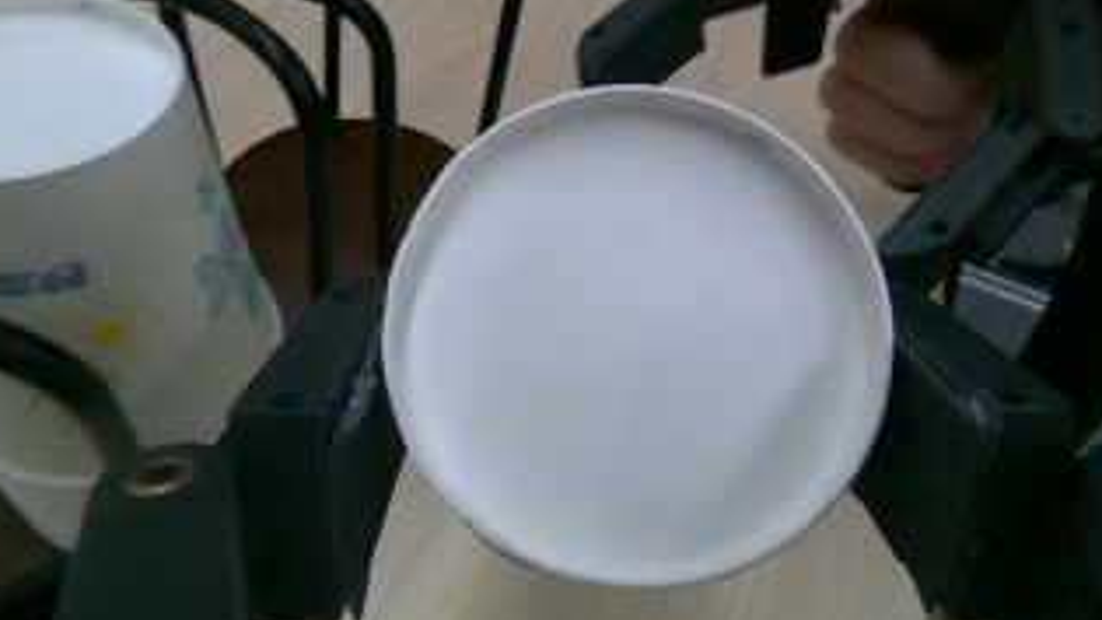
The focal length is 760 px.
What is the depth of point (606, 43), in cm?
17.0
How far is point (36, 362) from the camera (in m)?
0.105
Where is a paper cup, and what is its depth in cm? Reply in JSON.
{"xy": [638, 327], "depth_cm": 8.0}
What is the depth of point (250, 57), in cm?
34.8
